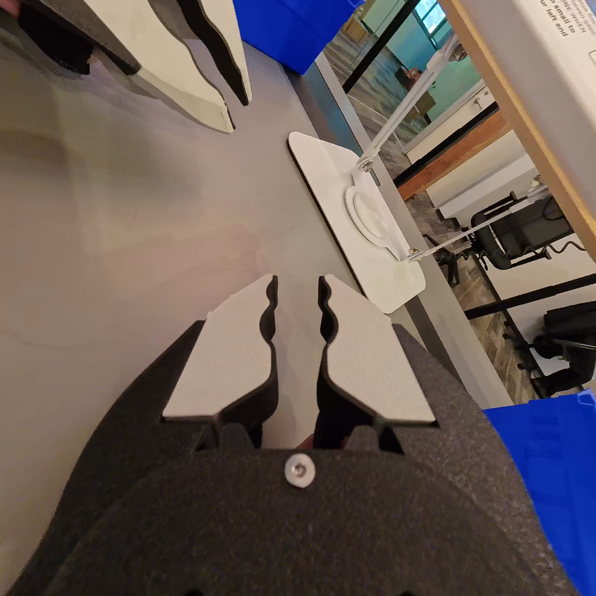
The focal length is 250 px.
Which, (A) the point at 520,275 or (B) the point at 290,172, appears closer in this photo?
(B) the point at 290,172

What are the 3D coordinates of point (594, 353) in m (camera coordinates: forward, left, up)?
(2.728, -3.233, -0.605)

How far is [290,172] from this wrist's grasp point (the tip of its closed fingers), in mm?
160

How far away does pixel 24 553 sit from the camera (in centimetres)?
7.7

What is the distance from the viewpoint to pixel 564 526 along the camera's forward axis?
155 millimetres

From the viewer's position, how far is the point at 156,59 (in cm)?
11.3

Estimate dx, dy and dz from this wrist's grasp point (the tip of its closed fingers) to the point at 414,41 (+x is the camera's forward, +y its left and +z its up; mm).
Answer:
(4667, -2235, 4930)

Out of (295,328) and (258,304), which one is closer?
(258,304)

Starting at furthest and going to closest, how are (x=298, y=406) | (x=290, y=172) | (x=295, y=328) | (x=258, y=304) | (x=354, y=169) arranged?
1. (x=354, y=169)
2. (x=290, y=172)
3. (x=295, y=328)
4. (x=298, y=406)
5. (x=258, y=304)

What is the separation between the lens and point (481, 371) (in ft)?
1.211

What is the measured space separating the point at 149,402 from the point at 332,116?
45.2 centimetres

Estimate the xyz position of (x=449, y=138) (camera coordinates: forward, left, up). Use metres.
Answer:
(1.498, -0.905, 0.955)

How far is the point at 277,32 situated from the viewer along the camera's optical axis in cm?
29.6

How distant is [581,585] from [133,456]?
0.227 metres

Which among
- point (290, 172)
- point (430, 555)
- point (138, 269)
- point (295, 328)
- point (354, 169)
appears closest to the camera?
point (430, 555)

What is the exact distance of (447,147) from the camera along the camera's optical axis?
59.55 inches

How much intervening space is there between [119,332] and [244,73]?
15.8 centimetres

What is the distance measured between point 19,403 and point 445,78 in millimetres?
6851

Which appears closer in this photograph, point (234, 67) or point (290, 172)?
point (234, 67)

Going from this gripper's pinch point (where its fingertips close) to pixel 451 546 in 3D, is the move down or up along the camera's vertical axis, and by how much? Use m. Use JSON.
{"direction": "down", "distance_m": 0.051}

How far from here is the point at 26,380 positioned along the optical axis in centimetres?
9.1

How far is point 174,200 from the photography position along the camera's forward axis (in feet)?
0.516

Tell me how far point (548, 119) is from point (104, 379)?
295 mm

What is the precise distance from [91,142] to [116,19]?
2.46 inches

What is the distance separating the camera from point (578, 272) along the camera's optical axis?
3081 mm

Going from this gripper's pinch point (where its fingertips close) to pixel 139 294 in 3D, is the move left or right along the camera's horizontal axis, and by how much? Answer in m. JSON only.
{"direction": "left", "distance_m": 0.080}

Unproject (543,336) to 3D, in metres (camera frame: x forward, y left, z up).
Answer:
(3.328, -3.266, -0.518)
